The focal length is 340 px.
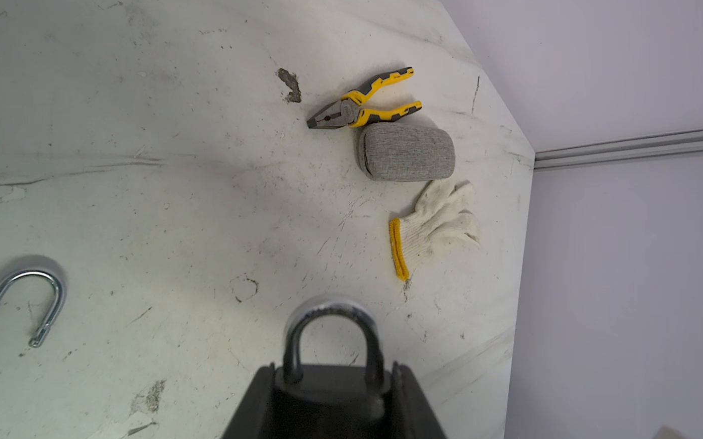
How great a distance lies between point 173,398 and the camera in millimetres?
233

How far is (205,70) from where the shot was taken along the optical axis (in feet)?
0.802

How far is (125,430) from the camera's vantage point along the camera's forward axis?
21.3 centimetres

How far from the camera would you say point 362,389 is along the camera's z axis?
0.091m

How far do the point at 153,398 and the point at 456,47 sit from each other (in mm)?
543

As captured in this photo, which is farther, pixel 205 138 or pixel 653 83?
pixel 653 83

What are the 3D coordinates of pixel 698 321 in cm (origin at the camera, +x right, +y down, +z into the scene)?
(52.6, 14.2, 55.3)

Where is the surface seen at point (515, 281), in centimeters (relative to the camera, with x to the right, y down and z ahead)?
(30.3, 10.6, 65.7)

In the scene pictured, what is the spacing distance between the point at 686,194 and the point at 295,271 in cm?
70.0

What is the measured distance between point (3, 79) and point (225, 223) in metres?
0.145

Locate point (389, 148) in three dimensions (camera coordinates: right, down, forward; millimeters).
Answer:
(37, -69, 344)

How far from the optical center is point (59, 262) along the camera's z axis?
188mm

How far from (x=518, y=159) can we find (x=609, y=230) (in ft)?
0.665

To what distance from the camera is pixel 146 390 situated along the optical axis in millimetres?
221

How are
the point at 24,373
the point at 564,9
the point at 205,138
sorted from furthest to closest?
1. the point at 564,9
2. the point at 205,138
3. the point at 24,373

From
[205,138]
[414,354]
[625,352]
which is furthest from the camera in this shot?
[625,352]

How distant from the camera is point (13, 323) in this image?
6.91 inches

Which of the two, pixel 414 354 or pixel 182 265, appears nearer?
pixel 182 265

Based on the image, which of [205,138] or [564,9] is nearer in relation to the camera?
[205,138]

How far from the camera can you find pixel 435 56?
1.538ft

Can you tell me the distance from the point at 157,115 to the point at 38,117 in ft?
0.204

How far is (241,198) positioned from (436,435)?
0.746 ft

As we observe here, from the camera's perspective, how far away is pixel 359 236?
361 millimetres
